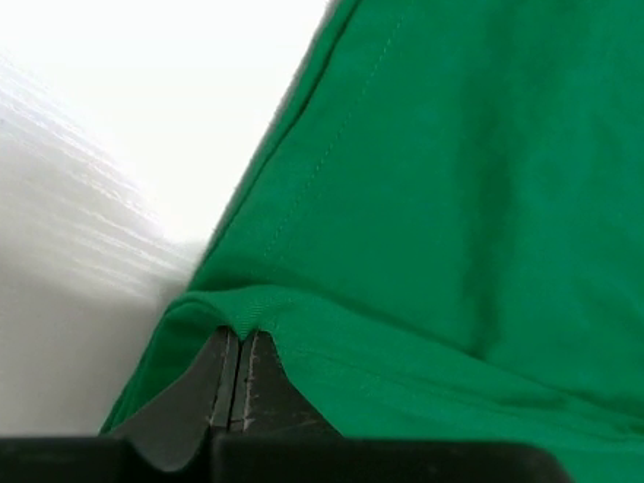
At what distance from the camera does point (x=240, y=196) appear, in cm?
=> 16.5 centimeters or so.
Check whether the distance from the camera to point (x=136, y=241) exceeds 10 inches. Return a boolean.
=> false
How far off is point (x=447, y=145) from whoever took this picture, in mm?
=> Close to 188 millimeters.
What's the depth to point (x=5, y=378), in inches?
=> About 5.9 inches from the camera.
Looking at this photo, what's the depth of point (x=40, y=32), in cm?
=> The depth is 13.4 centimeters.
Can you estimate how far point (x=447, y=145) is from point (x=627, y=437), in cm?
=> About 16.3 centimeters, straight-line.
